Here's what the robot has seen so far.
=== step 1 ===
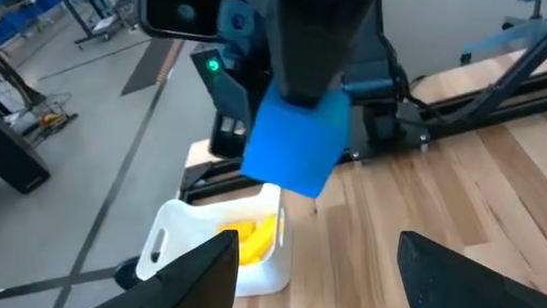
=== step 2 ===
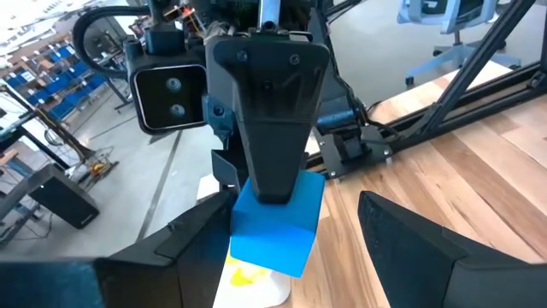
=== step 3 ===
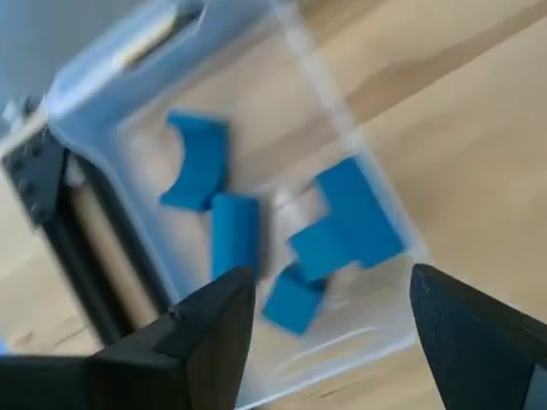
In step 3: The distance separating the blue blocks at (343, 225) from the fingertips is 113 mm.
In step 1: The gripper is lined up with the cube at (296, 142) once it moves 9 mm to the left and 28 mm up.
